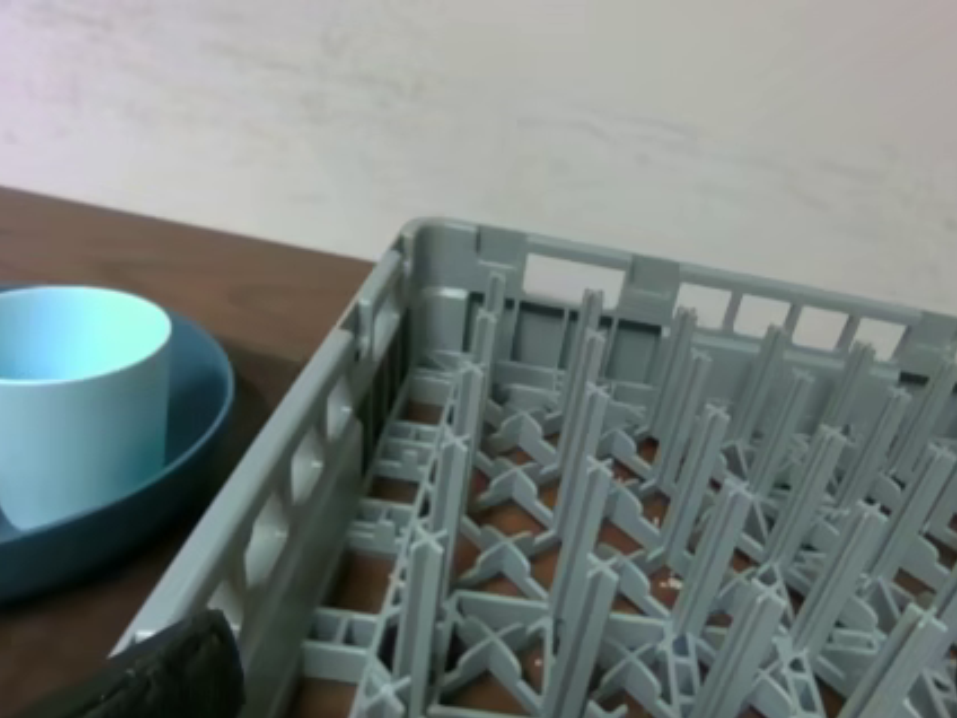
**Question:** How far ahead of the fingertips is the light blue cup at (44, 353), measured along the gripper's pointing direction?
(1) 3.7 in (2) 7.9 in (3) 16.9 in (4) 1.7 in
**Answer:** (2) 7.9 in

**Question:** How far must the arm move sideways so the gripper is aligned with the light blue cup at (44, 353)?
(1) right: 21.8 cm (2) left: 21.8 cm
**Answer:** (2) left: 21.8 cm

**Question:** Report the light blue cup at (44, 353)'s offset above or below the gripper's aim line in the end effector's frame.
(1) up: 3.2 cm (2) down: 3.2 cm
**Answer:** (2) down: 3.2 cm

